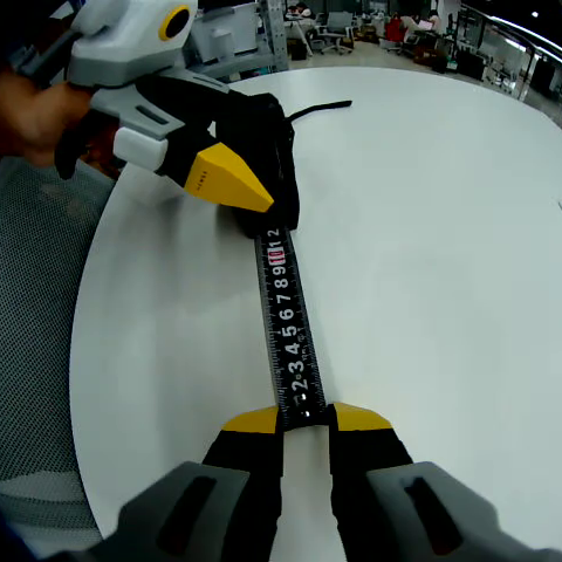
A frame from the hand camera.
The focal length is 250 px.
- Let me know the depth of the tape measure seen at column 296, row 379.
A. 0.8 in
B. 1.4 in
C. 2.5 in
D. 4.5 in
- D
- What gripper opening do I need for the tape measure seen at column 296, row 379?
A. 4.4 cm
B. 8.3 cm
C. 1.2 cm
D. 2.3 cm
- D
